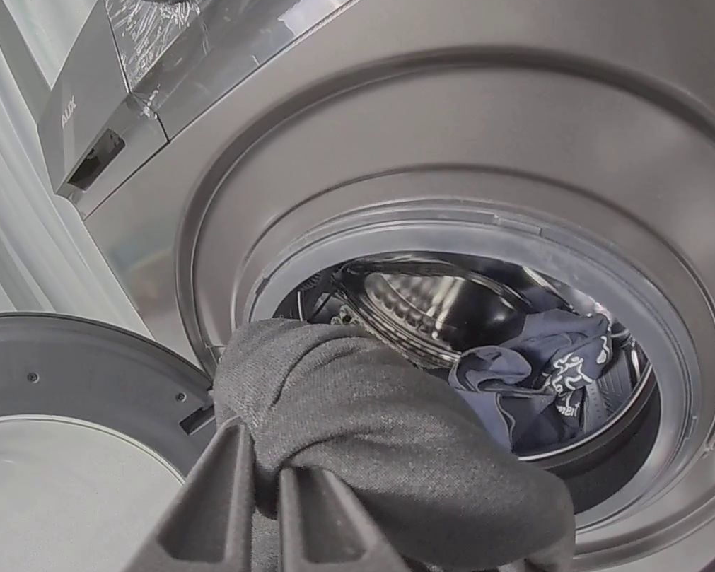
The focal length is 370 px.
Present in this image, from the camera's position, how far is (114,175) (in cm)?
24.5

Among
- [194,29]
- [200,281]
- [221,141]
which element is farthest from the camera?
[200,281]

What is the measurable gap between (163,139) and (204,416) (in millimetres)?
250

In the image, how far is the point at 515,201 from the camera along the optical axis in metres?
0.163

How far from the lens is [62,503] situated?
23.0cm

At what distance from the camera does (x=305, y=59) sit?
0.478 feet

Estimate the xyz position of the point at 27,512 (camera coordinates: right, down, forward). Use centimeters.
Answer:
(-26.3, 21.6, 21.2)

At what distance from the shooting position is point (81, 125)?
0.220 m

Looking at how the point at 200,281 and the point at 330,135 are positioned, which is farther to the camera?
the point at 200,281

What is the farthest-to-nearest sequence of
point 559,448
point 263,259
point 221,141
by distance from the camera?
point 559,448, point 263,259, point 221,141

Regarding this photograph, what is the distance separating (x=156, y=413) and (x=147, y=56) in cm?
28.9

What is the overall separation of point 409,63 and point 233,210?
146 millimetres

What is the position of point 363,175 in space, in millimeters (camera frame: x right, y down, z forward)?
(5, -56, 184)

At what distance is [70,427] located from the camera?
0.245 meters

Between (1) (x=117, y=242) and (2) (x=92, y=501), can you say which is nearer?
(2) (x=92, y=501)

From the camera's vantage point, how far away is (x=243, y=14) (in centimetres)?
13.8

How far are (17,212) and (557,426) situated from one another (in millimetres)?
2630

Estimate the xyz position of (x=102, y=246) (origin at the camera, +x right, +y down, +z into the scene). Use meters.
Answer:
(-0.265, -0.035, 0.324)

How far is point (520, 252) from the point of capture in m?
0.169

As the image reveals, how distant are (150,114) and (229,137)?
0.064 m

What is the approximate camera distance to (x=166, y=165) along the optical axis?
21.7 cm

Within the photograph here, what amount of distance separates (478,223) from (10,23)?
180.5 cm
